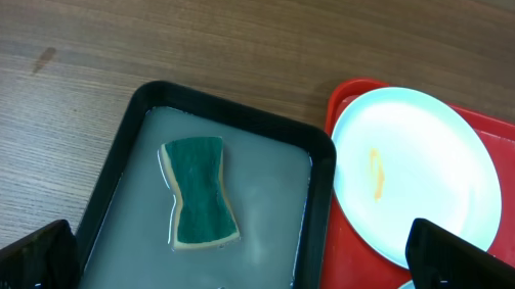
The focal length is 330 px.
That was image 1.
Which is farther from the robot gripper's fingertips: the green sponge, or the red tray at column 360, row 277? red tray
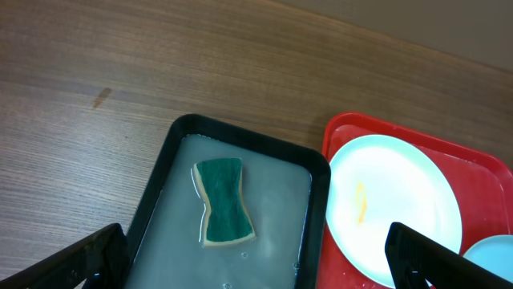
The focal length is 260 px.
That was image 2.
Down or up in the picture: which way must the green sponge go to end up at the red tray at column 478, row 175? up
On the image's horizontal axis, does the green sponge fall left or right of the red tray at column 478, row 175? left
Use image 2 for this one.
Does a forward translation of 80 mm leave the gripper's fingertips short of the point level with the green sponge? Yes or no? Yes.
